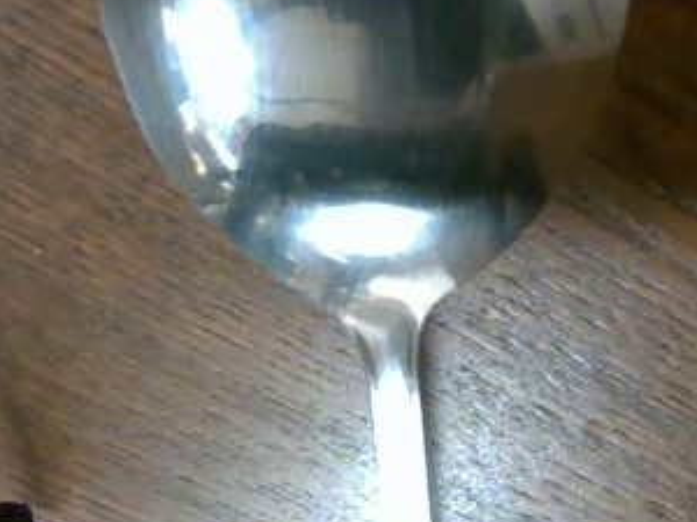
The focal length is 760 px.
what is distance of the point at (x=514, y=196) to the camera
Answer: 6.4 centimetres.
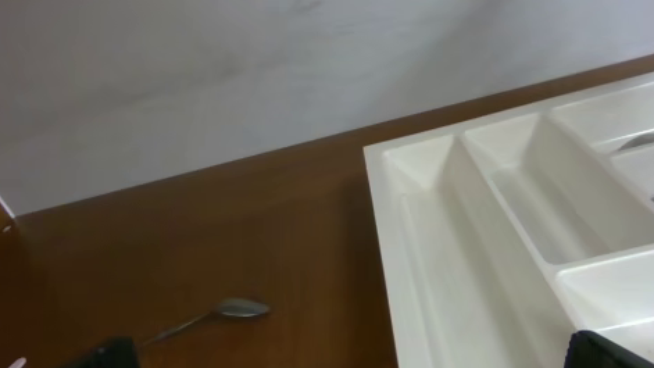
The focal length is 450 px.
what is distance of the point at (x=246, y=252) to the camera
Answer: 43.8 centimetres.
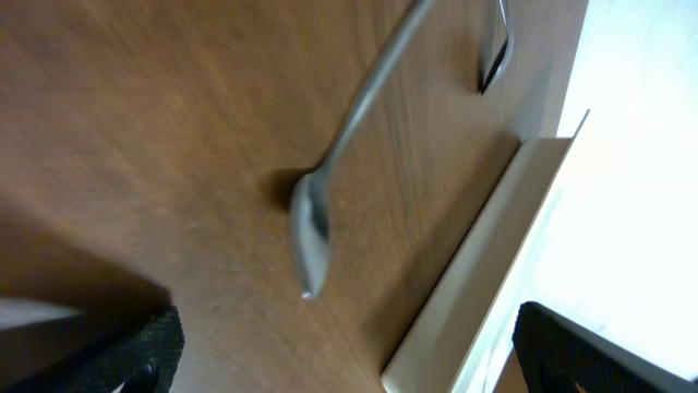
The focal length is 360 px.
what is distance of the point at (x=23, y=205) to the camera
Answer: 6.4 centimetres.
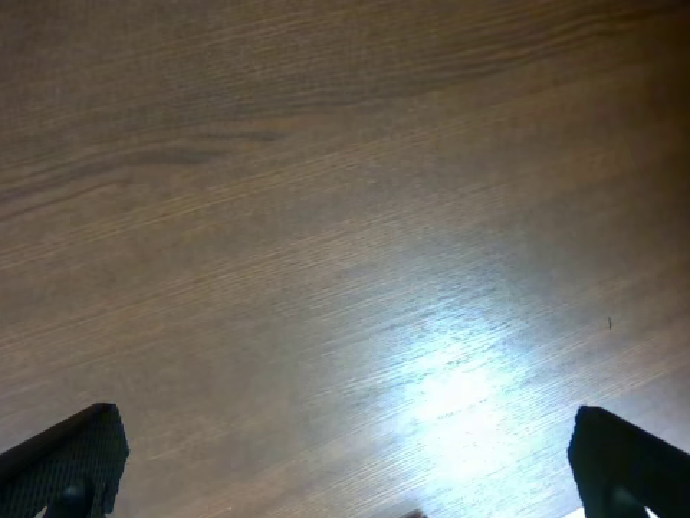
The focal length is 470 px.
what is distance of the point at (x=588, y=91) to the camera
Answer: 35.3 centimetres.
